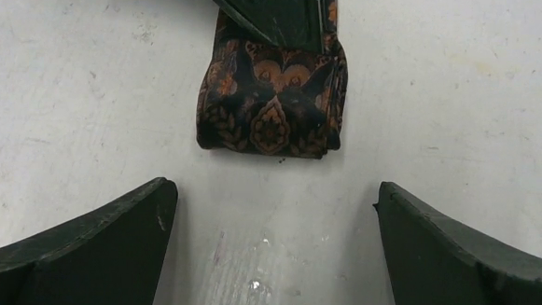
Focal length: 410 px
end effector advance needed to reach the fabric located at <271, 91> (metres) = 0.017
